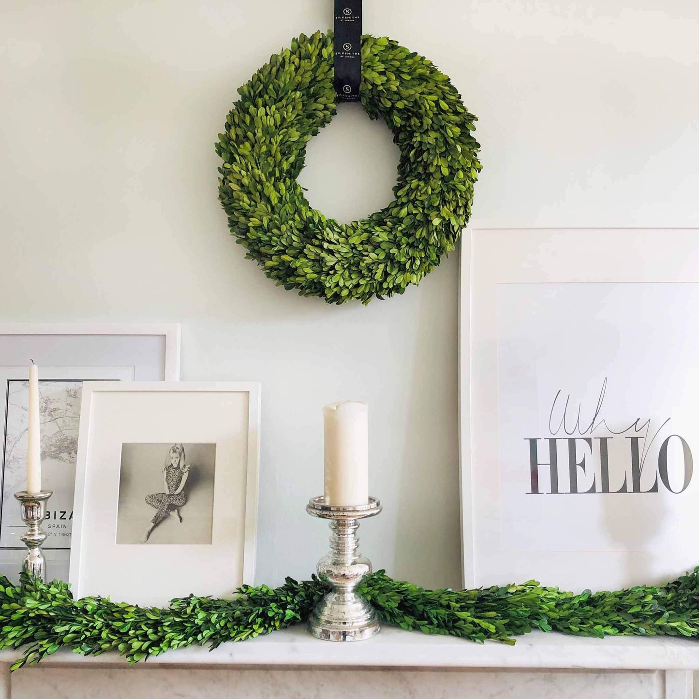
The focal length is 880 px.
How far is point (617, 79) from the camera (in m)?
1.44
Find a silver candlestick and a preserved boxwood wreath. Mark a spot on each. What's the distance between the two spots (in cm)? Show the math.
Silver candlestick: at (343, 575), depth: about 124.7 cm
Preserved boxwood wreath: at (283, 153), depth: about 138.5 cm
Difference across the image: about 63.4 cm
Depth difference = 138.5 - 124.7 = 13.8 cm
Straight-line distance = sqrt(difference across the image^2 + depth difference^2) = sqrt(63.4^2 + 13.8^2) = 64.9 cm
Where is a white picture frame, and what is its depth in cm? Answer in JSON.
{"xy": [106, 480], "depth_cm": 134.8}
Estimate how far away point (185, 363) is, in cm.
142.6
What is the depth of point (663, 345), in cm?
138.2
